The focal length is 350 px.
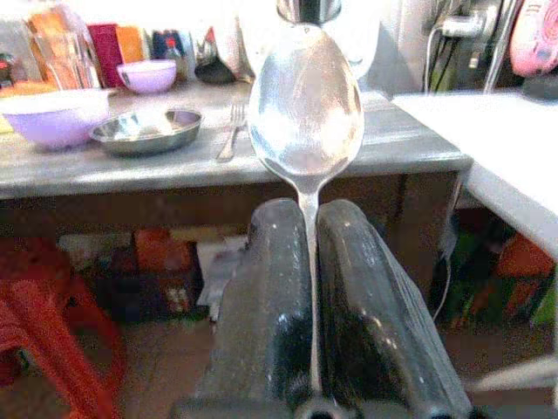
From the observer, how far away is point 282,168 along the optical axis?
11.6cm

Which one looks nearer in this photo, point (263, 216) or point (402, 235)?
point (263, 216)

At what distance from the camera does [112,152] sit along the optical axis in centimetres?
45.4

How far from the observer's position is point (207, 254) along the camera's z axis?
38.89 inches

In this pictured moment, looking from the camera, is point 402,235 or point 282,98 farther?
point 402,235

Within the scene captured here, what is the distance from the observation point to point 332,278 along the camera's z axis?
6.9cm

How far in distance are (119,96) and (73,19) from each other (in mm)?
277

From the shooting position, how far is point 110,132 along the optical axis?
1.663 feet

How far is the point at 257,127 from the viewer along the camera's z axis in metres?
0.120

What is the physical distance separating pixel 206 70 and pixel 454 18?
570 mm

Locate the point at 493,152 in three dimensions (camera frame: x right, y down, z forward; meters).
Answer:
(0.248, -0.058, 0.402)

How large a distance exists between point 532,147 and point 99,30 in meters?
0.931

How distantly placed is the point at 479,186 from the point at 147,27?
87.2 cm

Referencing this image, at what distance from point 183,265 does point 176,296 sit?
0.109 metres

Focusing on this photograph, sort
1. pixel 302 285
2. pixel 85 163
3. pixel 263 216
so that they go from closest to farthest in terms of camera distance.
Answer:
1. pixel 302 285
2. pixel 263 216
3. pixel 85 163

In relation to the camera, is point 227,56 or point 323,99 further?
point 227,56

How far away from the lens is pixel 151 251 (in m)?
1.046

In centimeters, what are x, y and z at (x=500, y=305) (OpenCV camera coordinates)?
(60.5, 27.9, 94.8)

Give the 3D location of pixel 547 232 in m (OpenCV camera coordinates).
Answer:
(0.226, 0.025, 0.292)

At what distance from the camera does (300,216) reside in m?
0.093

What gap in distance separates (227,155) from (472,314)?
0.876 m

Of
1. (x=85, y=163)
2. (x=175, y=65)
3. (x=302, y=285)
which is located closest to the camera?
(x=302, y=285)

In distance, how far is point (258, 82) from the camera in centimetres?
12.1
